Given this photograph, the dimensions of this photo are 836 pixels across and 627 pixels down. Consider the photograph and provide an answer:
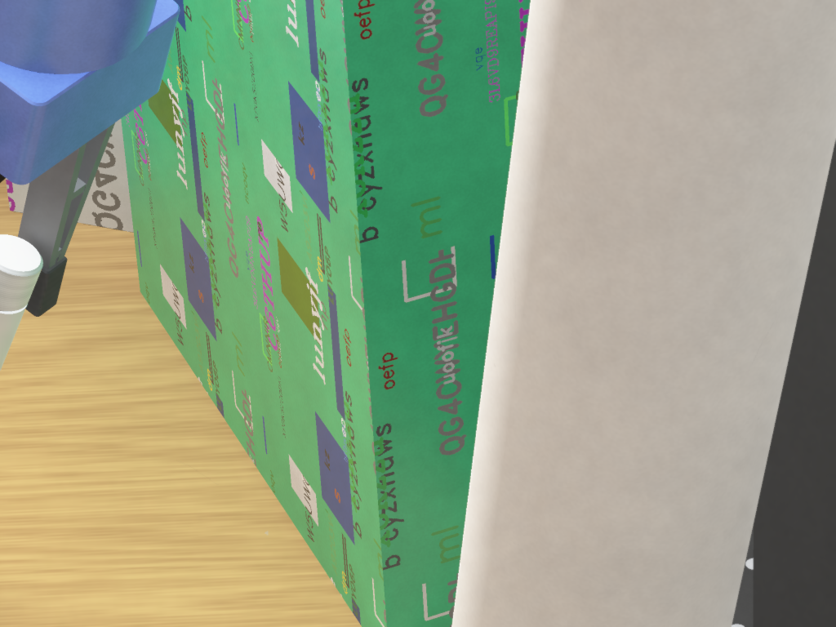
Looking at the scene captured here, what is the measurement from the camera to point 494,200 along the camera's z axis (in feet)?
3.565

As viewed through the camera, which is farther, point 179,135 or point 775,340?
point 179,135

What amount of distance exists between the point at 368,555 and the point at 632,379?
19.44 inches

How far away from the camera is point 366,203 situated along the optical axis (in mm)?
1069

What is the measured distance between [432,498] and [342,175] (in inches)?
4.51

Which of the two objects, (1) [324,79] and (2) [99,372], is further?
(2) [99,372]

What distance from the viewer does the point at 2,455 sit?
4.142 feet

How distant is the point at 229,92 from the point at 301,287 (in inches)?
2.54

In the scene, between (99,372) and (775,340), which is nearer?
(775,340)

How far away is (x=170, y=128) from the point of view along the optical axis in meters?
1.235

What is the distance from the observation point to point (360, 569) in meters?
1.166

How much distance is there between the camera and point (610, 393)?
67.0cm

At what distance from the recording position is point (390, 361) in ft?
3.616

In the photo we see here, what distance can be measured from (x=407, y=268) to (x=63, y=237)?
3.88 inches

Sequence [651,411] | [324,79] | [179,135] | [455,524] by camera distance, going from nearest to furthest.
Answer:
[651,411] < [324,79] < [455,524] < [179,135]

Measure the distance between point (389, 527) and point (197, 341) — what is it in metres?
0.165

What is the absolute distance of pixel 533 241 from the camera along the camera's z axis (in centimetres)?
65.7

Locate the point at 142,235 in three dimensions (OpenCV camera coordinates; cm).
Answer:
(-9.3, -2.6, 130.8)

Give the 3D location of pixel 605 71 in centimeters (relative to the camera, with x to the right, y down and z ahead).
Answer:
(3.0, -3.9, 61.8)

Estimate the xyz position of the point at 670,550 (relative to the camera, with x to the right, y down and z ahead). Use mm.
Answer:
(46, 43, 702)

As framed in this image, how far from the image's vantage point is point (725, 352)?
0.664 metres

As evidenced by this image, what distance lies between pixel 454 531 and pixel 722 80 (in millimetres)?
544

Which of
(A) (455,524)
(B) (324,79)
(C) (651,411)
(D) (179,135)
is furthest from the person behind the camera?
(D) (179,135)
